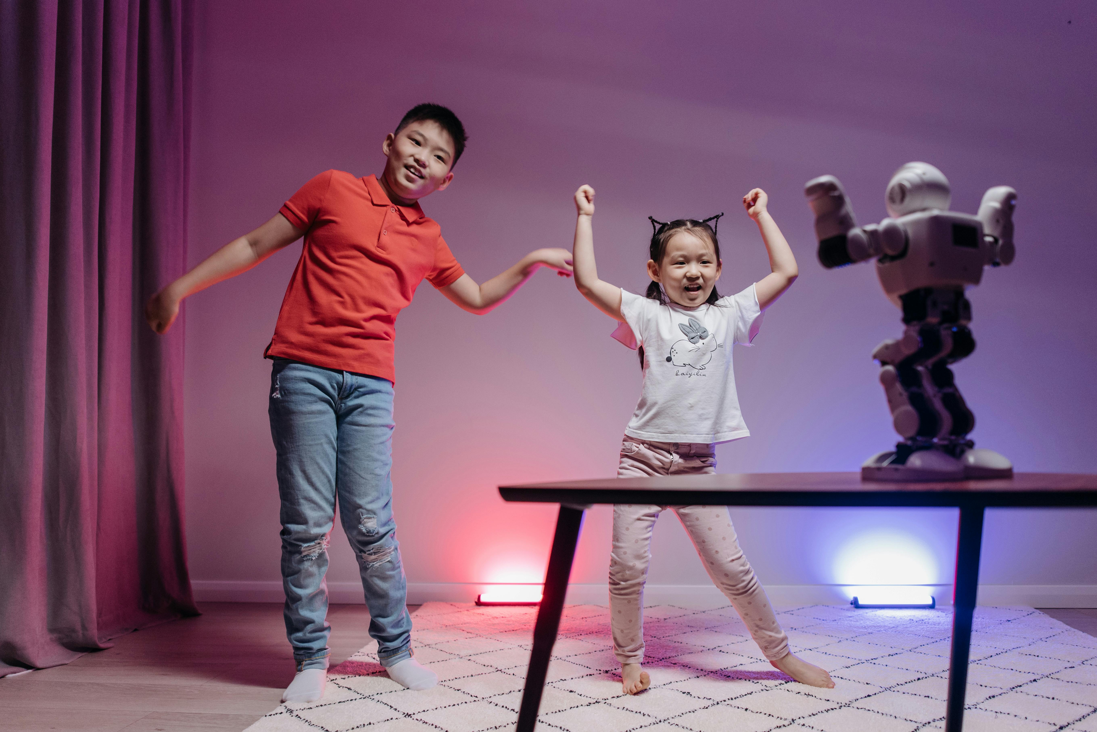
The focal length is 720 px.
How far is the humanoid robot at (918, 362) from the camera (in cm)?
80.3
